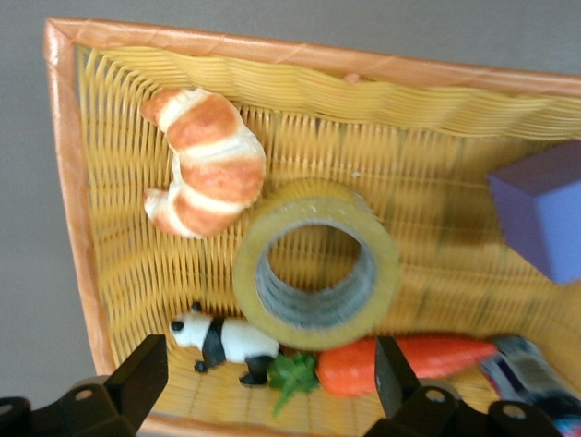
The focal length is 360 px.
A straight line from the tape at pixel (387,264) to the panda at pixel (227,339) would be fourteen centimetres long.
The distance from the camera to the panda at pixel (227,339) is twenty-eight centimetres.
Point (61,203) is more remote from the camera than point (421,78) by ten centimetres.
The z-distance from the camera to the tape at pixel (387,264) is twenty-three centimetres.
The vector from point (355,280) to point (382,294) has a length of four centimetres.
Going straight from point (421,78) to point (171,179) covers eighteen centimetres.
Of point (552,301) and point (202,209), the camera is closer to point (202,209).
